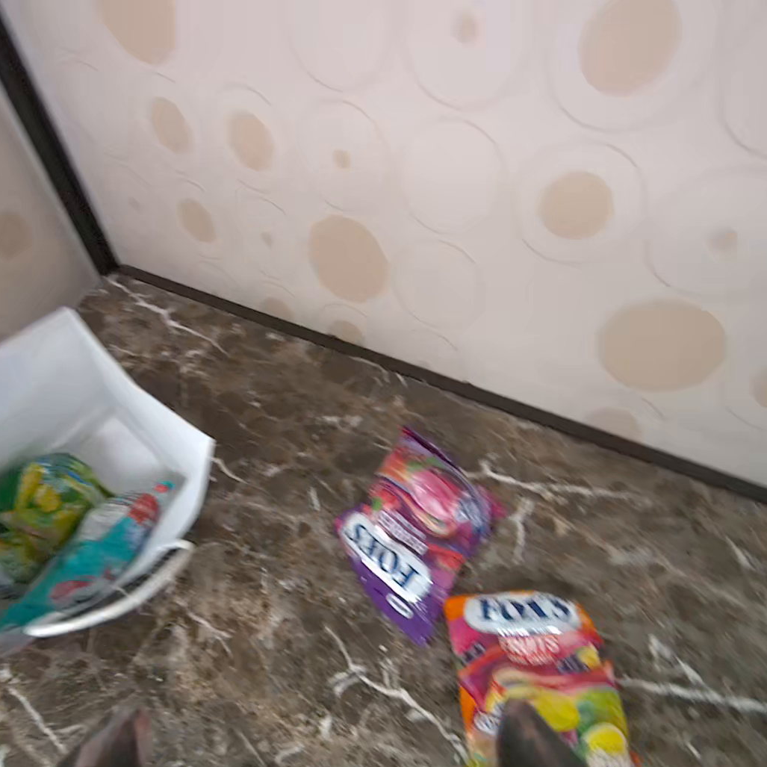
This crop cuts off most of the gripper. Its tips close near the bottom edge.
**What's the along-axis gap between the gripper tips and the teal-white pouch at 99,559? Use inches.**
About 9.1 in.

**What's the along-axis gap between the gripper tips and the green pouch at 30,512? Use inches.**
About 10.8 in.

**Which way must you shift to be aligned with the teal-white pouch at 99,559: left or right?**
The teal-white pouch at 99,559? left.

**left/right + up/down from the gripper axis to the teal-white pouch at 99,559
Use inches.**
The gripper should go 6.4 in to the left and 5.8 in down.

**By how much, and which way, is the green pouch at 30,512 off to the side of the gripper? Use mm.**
Roughly 234 mm to the left.

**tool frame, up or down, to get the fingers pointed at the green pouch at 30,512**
For pointing at the green pouch at 30,512, the required vertical shift in the gripper's own frame is down.

